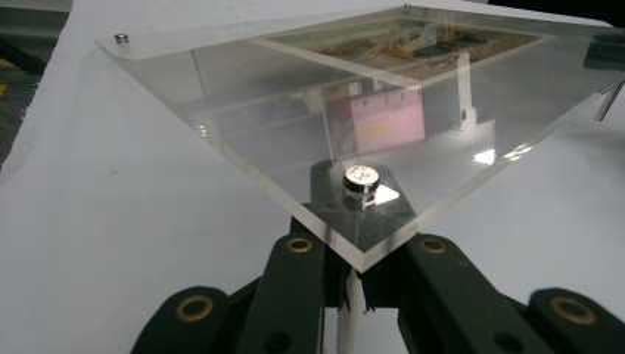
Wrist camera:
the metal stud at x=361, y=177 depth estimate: 8.5 centimetres
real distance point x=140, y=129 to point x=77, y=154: 3.3 centimetres
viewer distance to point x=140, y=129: 17.8 centimetres
